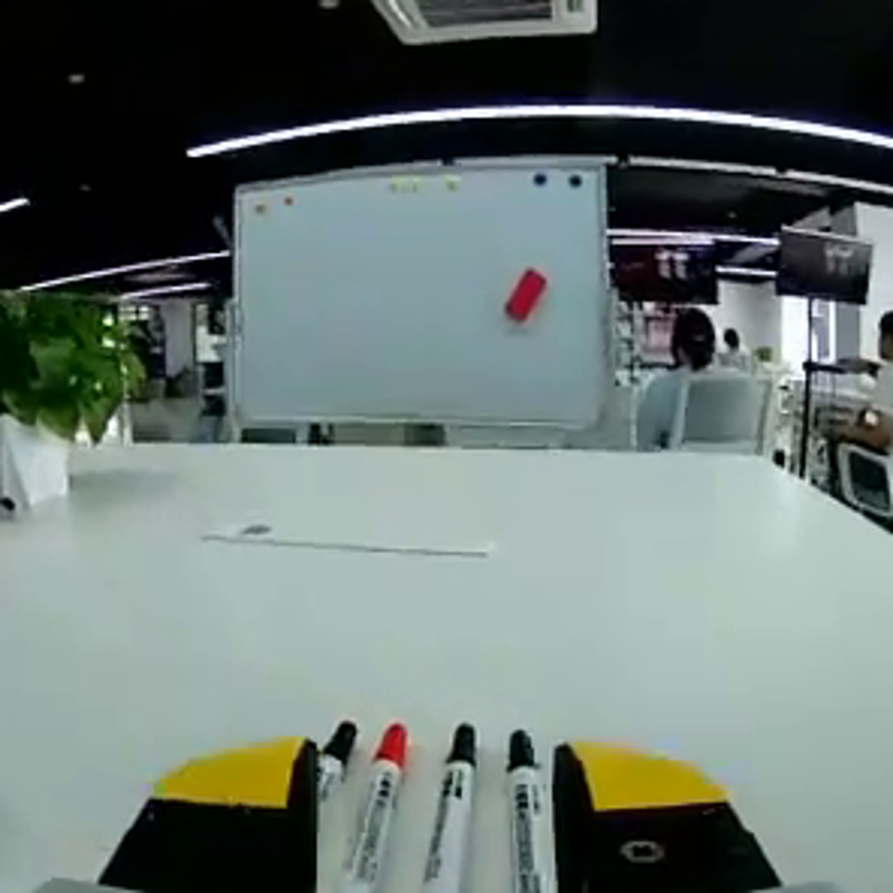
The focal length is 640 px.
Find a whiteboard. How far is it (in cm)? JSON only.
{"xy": [375, 279], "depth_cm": 143.1}
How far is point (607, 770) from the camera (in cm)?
9.7
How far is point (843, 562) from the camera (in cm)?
48.9
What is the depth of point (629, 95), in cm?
356.8
